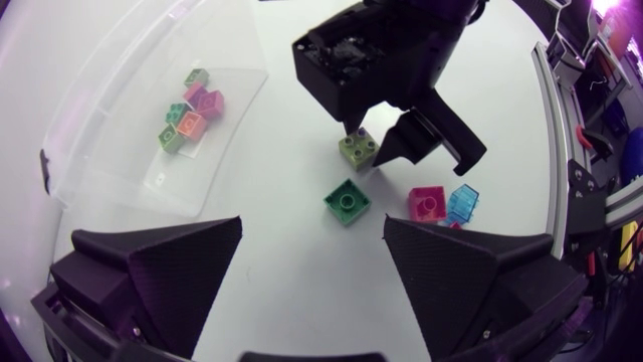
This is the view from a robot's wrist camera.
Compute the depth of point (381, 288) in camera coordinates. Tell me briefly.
7.2 inches or so.
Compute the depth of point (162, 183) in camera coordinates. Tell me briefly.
10.6 inches or so.
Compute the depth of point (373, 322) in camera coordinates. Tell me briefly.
6.7 inches or so.
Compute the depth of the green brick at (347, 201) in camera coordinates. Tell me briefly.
8.1 inches or so.
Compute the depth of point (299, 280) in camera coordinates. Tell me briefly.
7.8 inches or so.
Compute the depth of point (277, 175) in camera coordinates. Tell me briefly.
9.6 inches or so.
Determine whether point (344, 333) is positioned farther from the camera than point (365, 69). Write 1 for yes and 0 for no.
1
